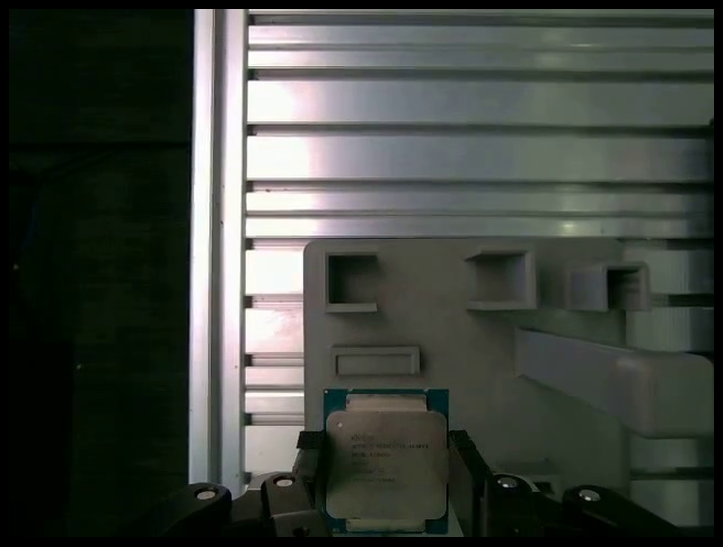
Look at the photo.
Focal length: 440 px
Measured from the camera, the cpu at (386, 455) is 5.9 inches away.
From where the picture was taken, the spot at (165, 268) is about 44.6 inches away.
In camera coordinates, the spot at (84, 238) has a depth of 44.7 inches.
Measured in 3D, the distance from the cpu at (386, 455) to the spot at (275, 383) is 6.4 inches.
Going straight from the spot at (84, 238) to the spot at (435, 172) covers 44.7 inches.
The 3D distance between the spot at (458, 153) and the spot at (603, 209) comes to 4.3 inches.
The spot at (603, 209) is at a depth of 12.0 inches.
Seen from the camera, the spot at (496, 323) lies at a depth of 11.5 inches.
